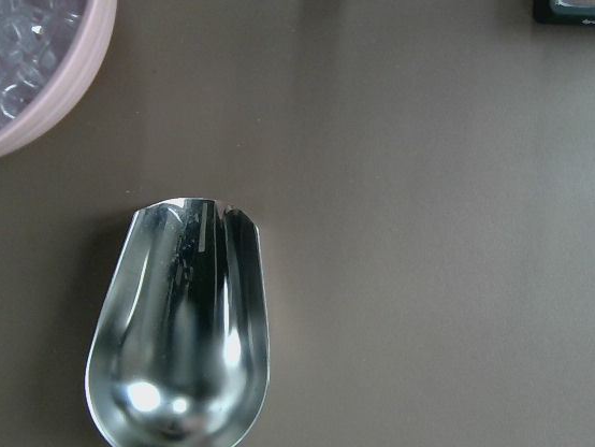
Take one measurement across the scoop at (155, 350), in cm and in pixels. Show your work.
Actual size ≈ 9.8 cm
Opposite edges: (95, 335), (268, 378)
Apparent size = √((268 - 95)² + (378 - 335)²) = 178 px
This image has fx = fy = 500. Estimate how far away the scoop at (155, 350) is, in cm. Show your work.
Depth = focal length × actual size / apparent size = 500 × 9.8 / 178 = 27.5 cm
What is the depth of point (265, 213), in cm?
30.7
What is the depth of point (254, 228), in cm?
29.1
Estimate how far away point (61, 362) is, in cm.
30.7
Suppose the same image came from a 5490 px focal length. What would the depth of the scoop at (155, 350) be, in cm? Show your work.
Depth = focal length × actual size / apparent size = 5490 × 9.8 / 178 = 302.3 cm
